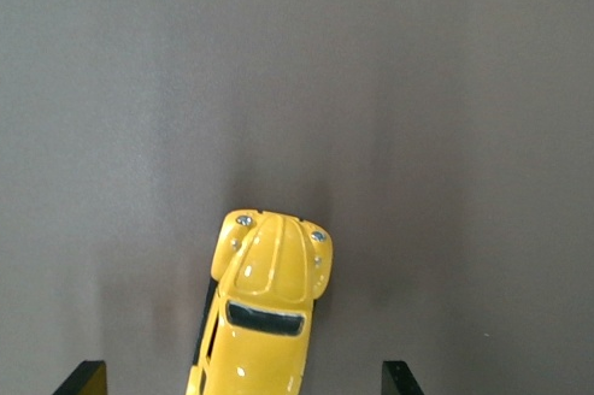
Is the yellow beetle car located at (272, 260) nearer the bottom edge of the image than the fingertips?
no

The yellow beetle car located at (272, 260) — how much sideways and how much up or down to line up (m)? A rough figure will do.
right by 0.01, up by 0.04

